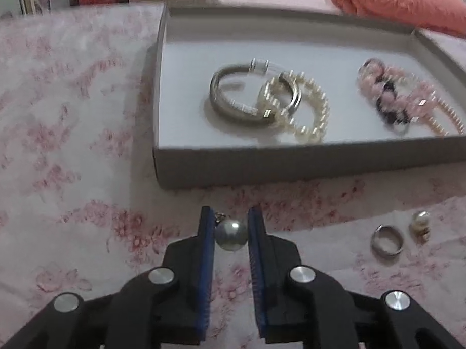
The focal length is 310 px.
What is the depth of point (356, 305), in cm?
6.6
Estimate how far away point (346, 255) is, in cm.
15.7
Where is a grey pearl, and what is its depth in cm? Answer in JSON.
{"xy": [231, 233], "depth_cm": 11.7}
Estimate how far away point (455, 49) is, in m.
0.412
